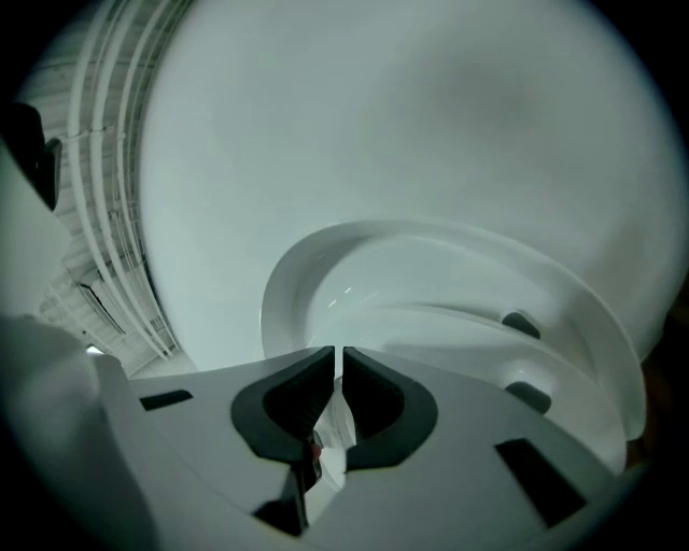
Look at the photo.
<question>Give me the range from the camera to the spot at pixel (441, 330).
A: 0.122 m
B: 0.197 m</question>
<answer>A: 0.122 m</answer>
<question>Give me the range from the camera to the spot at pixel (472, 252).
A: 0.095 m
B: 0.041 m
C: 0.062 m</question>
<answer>A: 0.095 m</answer>
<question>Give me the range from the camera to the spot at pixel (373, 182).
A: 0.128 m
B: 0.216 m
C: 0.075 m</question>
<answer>A: 0.128 m</answer>
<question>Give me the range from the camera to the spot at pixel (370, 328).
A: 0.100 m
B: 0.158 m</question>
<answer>B: 0.158 m</answer>
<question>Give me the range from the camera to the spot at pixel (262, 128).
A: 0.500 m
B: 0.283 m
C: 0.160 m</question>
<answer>C: 0.160 m</answer>
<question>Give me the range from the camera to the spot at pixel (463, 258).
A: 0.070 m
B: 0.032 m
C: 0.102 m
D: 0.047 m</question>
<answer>C: 0.102 m</answer>
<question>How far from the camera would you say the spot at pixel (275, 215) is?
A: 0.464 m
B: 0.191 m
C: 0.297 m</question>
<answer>B: 0.191 m</answer>
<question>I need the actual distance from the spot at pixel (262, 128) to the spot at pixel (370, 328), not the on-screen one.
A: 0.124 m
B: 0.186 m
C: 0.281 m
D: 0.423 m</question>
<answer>C: 0.281 m</answer>
